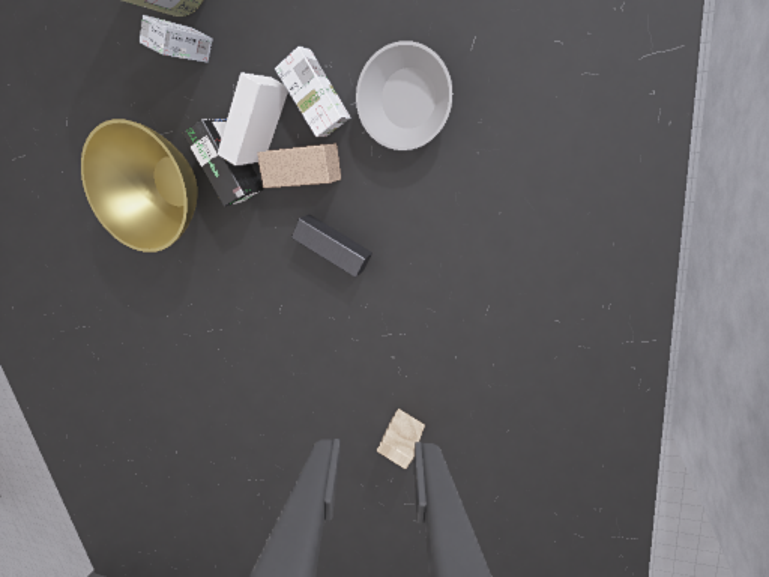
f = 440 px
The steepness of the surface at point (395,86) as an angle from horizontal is 1 deg.
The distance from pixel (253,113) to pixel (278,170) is 2.2 inches.
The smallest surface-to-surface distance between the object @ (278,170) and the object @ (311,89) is 0.3 inches.
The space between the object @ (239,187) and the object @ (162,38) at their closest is 2.1 inches.
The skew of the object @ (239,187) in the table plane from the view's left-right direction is 62 deg.
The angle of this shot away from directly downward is 27 deg.
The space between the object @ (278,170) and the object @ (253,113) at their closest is 0.2 inches.
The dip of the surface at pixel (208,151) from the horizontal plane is 1 deg.
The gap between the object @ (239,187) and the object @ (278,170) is 0.8 inches.
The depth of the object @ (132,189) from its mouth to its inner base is 2.3 inches.
